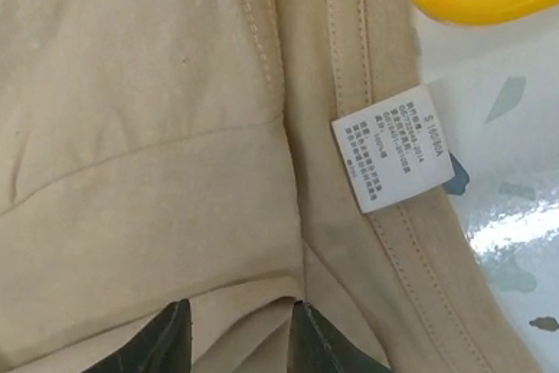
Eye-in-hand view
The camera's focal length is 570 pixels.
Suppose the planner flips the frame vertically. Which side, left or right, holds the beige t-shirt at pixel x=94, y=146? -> left
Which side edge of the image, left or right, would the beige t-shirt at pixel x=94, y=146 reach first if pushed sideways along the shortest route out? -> left
